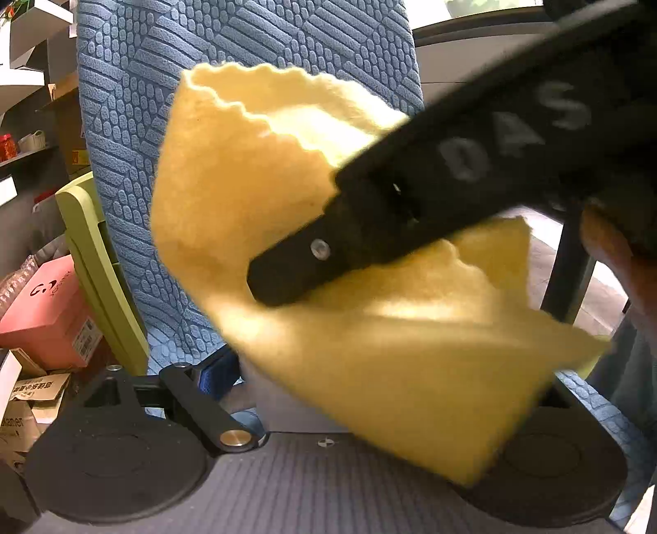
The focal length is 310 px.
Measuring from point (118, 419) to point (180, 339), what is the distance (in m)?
0.266

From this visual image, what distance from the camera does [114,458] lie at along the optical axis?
44 millimetres

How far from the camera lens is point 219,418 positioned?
70mm

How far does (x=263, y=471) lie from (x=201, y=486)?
13 millimetres

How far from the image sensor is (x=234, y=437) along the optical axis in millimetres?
63

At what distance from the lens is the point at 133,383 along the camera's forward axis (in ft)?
0.275

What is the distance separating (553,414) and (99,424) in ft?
0.368

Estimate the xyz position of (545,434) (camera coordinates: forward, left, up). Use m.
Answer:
(0.051, -0.050, -0.036)

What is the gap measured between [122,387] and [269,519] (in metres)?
0.065

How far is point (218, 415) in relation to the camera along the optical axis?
72 millimetres

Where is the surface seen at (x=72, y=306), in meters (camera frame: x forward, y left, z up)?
(0.495, 0.551, -0.063)

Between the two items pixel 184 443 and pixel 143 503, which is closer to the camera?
pixel 143 503

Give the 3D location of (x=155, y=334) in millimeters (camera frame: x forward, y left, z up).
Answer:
(294, 187, -62)

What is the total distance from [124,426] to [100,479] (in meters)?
0.019

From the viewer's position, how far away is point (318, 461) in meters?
0.057

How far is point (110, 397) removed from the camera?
7.6cm

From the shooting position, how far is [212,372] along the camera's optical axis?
107 millimetres

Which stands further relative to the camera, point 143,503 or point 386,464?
point 386,464

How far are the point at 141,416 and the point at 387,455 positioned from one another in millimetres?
61

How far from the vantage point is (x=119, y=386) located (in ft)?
0.249
